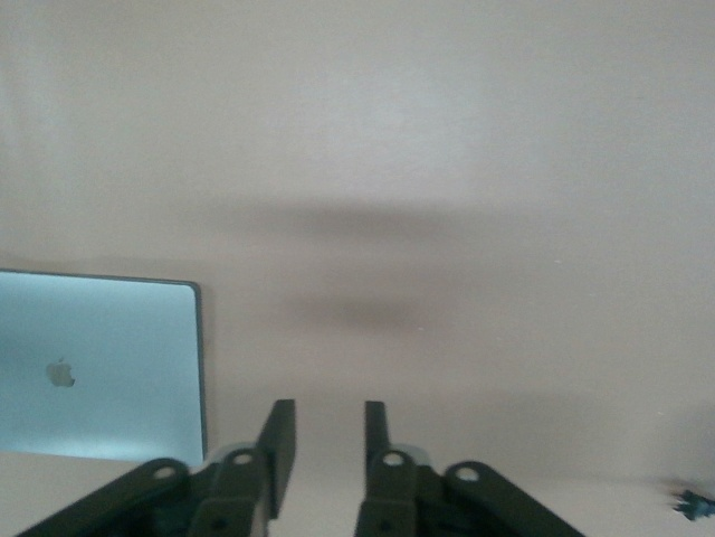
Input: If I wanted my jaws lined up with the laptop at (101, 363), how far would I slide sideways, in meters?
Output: Left by 0.262 meters
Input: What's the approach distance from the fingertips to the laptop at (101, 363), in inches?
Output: 11.3 inches
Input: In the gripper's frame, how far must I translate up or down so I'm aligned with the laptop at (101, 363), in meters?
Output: Down by 0.072 meters
